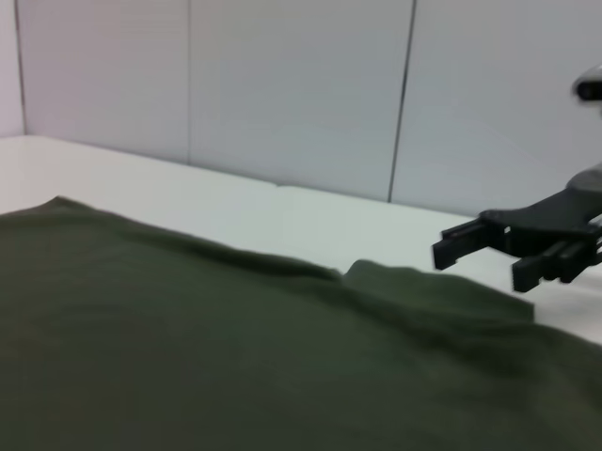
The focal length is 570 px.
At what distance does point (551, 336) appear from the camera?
18.77 inches

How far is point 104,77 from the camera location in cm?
107.9

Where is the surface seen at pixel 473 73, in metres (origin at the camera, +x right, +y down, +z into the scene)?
(0.251, -0.219, 0.811)

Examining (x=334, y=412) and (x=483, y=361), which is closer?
(x=334, y=412)

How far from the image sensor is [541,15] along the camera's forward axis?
0.758 metres

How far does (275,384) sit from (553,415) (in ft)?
0.613

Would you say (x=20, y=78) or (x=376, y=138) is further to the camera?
(x=20, y=78)

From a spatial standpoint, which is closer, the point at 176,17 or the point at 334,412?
the point at 334,412

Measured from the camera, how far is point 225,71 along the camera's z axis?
0.973 metres

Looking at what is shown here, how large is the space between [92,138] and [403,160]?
2.032ft

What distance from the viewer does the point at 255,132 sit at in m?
0.981

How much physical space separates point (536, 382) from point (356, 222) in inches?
15.74

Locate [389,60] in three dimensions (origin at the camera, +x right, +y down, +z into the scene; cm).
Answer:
(14.1, -25.1, 85.3)

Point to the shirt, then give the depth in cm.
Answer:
(187, 349), 43.2 cm

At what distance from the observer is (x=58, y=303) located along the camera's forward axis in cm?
49.0

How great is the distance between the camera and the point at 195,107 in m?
1.018

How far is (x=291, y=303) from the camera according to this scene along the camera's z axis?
0.518 m

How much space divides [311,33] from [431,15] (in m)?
0.183
